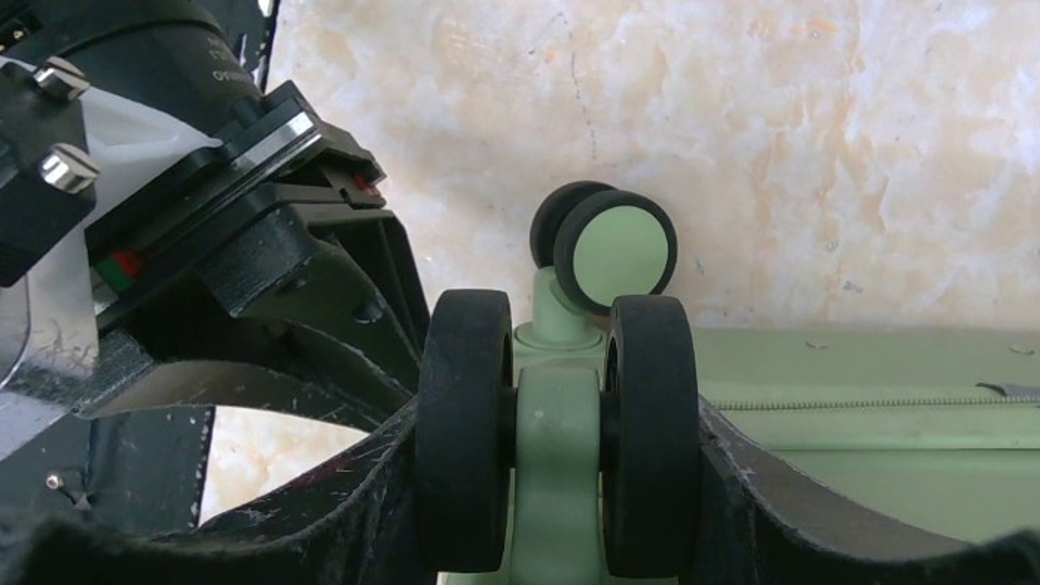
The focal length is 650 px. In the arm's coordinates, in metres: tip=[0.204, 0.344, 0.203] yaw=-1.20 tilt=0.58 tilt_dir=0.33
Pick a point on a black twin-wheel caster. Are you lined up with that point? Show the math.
Black twin-wheel caster: pixel (463, 456)
Where the gripper would land: (563, 398)
Offset right in the picture ≈ -0.016 m
Offset up in the picture ≈ 0.012 m, ignoring height (the point only appears below the landing spot because of the viewpoint)
Picture right, in the arm's axes = (cos(yaw), sin(yaw)) = (cos(-1.20), sin(-1.20)) = (0.362, -0.932)
Picture up, in the arm's axes = (-sin(yaw), cos(yaw)) = (0.932, 0.362)
Move = offset right × picture right + offset up × picture up = -0.016 × (0.362, -0.932) + 0.012 × (0.932, 0.362) = (0.005, 0.019) m
Goal = tip + move = (0.204, 0.344) + (0.005, 0.019) = (0.209, 0.363) m
Length of the move = √(0.005² + 0.019²) = 0.01965 m
Lined up (within 0.02 m)? 0.01965 < 0.02, so yes
